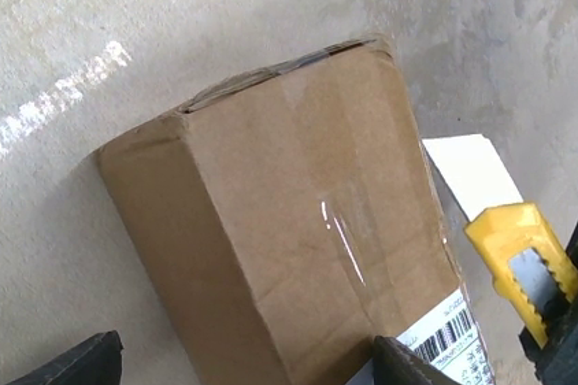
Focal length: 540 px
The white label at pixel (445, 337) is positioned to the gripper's right.
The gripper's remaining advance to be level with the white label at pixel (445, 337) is 1.1 centimetres.
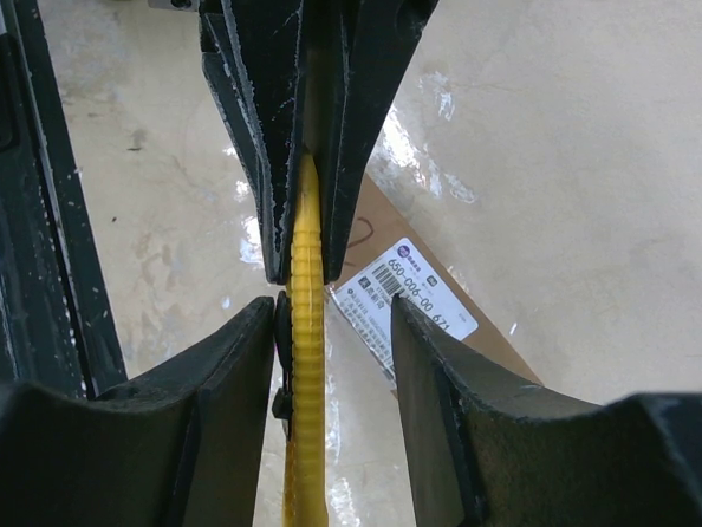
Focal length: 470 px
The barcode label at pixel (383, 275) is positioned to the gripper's right.
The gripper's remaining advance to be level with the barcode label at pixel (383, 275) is 10.4 centimetres.
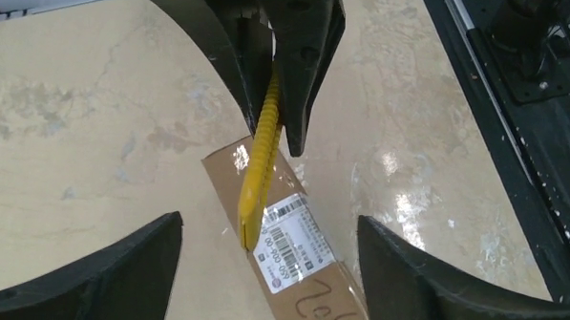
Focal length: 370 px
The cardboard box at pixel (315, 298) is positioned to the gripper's right.
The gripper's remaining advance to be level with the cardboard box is 4.7 centimetres.
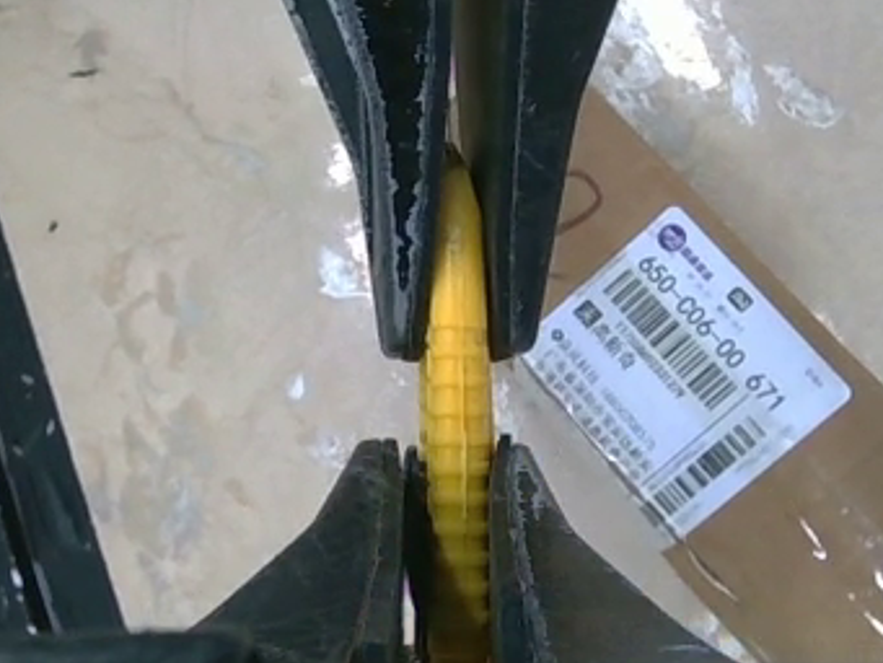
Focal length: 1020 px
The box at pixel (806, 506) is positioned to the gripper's right.
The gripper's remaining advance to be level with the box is 6.6 centimetres.
